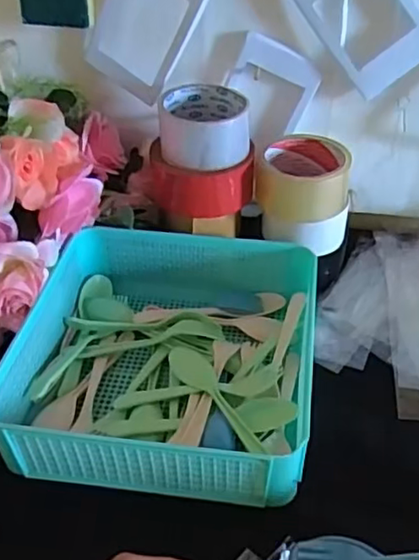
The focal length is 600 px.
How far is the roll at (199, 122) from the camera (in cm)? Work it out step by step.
Endpoints: (158, 129), (249, 129)
Physical size ≈ 8.9 cm
Apparent size = 249 - 158 = 91 px
Depth = focal length * physical size / apparent size = 600 * 8.9 / 91 = 58.7 cm
